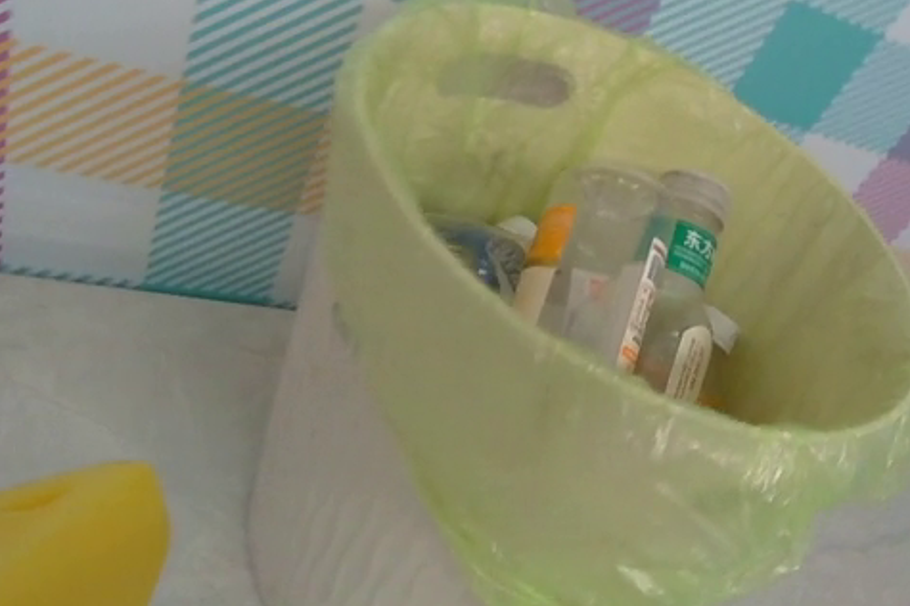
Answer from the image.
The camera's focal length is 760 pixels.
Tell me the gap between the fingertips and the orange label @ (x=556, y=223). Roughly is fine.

227 mm

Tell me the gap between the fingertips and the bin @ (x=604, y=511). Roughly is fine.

140 mm

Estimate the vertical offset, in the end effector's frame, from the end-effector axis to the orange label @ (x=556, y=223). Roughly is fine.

down 69 mm

